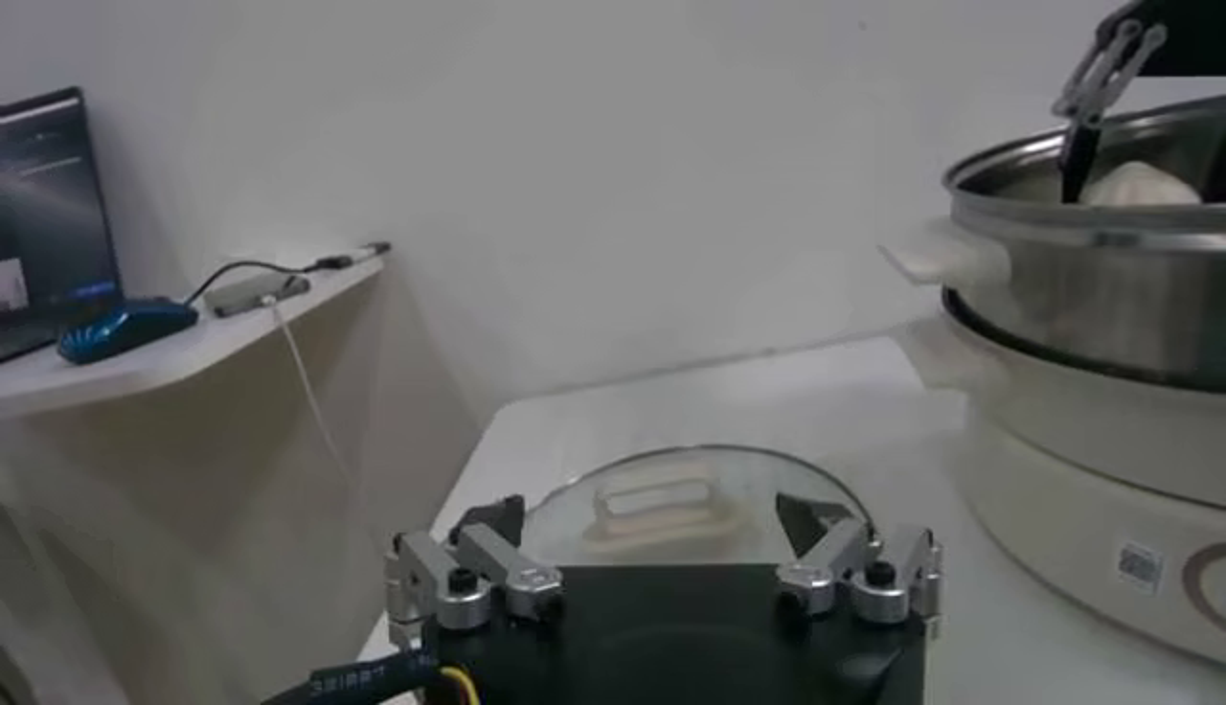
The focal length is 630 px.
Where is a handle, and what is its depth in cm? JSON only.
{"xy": [951, 257], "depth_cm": 31.1}
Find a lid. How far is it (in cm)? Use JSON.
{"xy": [675, 504], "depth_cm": 42.8}
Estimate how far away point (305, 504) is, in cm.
88.5
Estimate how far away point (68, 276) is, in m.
0.742
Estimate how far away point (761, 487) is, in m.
0.500
